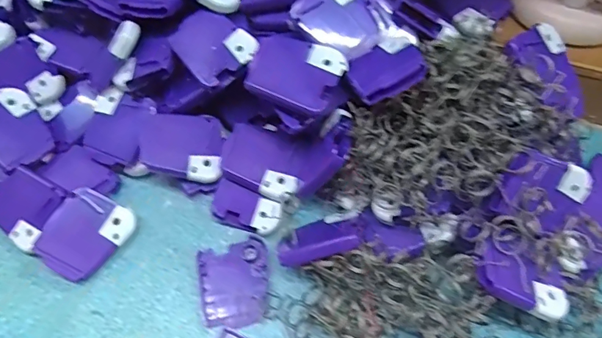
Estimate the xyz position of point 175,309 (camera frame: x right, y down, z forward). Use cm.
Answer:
(-8.9, 10.0, 32.1)

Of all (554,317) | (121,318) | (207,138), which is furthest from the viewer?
(207,138)

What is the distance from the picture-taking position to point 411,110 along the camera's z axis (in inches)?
12.18

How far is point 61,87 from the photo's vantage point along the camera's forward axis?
1.251ft

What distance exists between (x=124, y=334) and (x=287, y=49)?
0.749 ft

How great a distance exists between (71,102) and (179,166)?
4.91 inches

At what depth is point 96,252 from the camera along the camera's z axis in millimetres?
328

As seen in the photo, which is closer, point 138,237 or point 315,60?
point 315,60

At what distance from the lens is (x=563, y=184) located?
0.960ft

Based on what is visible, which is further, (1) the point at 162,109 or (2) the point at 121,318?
(1) the point at 162,109

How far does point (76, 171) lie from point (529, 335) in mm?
361

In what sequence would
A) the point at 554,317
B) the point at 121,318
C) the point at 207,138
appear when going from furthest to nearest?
1. the point at 207,138
2. the point at 121,318
3. the point at 554,317

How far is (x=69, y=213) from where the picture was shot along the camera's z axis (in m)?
0.330

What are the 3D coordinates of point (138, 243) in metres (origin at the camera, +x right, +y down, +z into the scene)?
(-0.125, 0.057, 0.345)

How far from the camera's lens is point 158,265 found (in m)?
0.336

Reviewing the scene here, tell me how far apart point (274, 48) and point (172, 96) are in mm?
101

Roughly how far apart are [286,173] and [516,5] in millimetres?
236

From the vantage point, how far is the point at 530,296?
27.6 cm

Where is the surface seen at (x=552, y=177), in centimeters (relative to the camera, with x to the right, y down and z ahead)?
(16.2, 0.5, 28.9)

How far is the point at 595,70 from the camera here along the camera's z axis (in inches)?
14.22

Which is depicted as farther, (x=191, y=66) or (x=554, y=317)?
(x=191, y=66)

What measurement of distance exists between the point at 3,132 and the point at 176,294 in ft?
0.627

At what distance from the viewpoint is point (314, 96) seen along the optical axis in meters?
0.304
